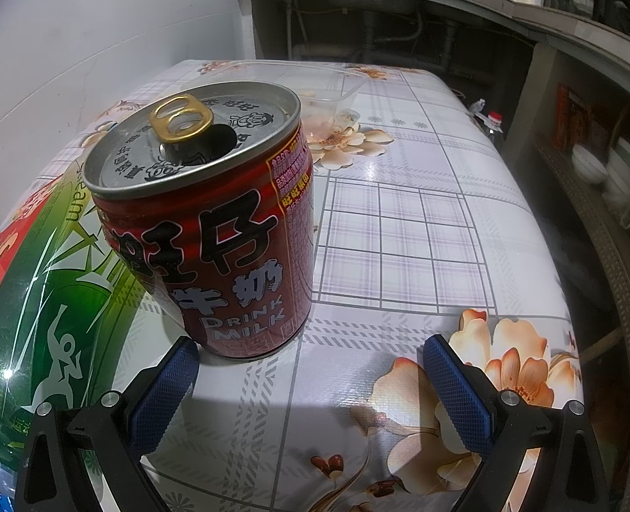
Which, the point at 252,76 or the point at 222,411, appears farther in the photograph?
the point at 252,76

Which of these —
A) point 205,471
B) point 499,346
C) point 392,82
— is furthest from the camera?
point 392,82

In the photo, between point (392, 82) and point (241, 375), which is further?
point (392, 82)

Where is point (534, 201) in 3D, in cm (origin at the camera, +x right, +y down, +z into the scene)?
(82.2, -21.1, 77.2)

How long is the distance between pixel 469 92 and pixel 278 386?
1434 mm

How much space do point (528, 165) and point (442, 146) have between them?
2.539ft

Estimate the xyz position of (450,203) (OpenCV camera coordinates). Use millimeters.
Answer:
(93, -37, 171)

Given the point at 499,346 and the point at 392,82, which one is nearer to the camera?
the point at 499,346

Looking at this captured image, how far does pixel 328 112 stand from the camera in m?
0.257

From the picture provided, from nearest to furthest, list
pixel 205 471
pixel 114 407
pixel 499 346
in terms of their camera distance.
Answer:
pixel 114 407 < pixel 205 471 < pixel 499 346

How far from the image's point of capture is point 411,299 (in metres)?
0.127

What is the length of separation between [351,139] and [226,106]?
0.174 metres

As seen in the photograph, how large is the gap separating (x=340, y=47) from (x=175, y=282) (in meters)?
1.462

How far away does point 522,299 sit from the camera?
4.85 inches

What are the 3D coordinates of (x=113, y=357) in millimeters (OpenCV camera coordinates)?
(-98, 48, 101)

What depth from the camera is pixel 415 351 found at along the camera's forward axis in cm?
11.1

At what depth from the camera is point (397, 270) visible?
0.454 ft

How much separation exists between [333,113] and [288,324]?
23.2cm

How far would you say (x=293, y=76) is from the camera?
0.355 meters

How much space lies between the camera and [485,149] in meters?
0.228

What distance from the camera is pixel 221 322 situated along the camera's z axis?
7.7 cm

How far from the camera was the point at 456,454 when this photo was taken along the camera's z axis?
0.264 ft

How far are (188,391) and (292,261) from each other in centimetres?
7.8
